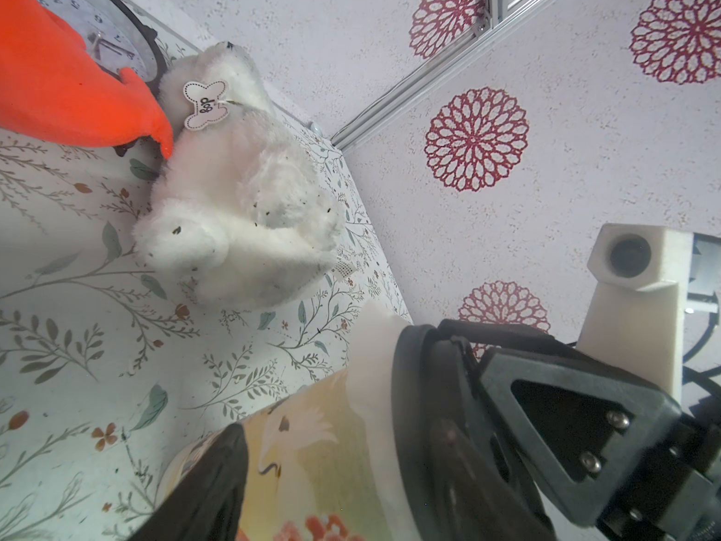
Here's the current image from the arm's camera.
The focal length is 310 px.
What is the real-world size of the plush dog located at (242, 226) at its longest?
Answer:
About 18.4 cm.
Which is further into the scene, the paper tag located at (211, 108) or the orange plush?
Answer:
The paper tag.
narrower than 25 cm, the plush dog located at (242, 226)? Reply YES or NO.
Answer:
YES.
